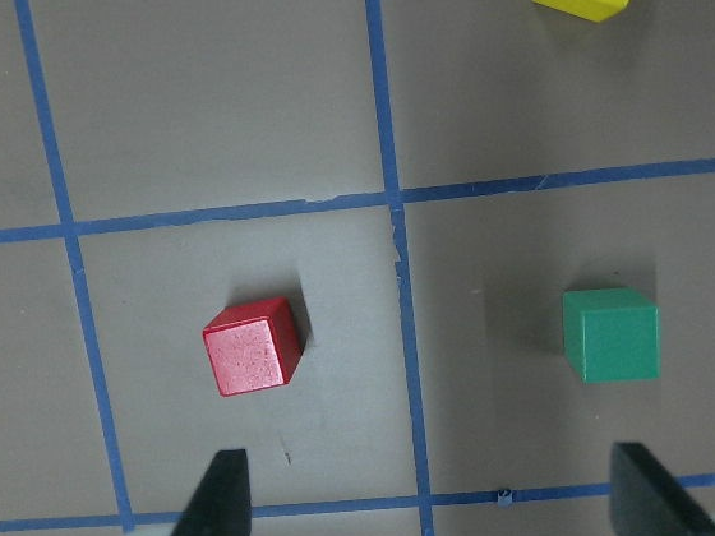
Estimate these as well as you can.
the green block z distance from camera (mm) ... 377
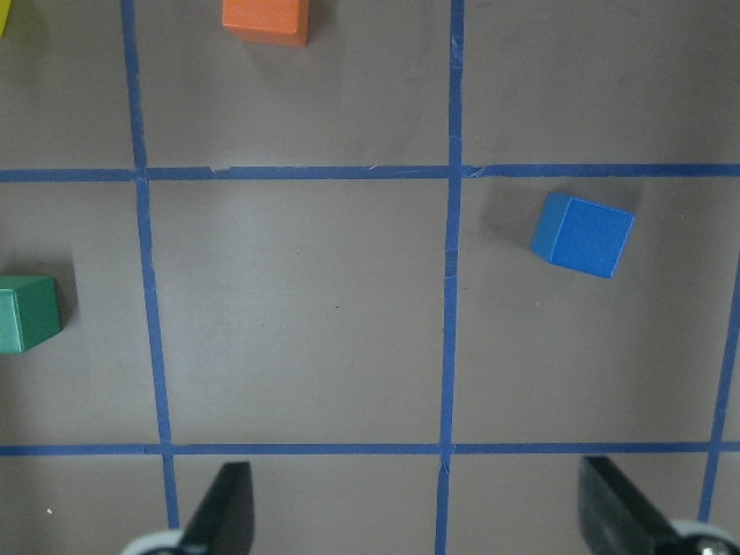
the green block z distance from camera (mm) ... 408
